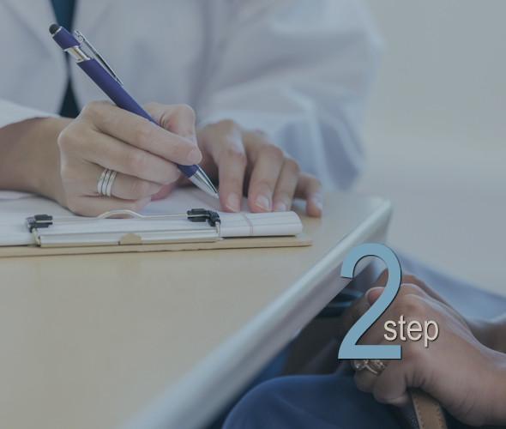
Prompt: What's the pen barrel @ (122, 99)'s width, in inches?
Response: Best guess: 0.4 inches.

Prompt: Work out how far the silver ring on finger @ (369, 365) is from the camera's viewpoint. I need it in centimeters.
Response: Close to 39.2 centimeters.

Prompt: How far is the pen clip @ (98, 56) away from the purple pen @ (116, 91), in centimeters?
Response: Roughly 2.3 centimeters in a straight line.

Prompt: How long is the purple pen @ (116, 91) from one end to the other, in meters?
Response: 0.142 meters or so.

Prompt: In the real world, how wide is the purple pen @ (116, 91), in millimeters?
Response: Looks like 9 millimeters.

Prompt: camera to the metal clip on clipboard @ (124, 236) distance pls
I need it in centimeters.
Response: The depth is 41.8 centimeters.

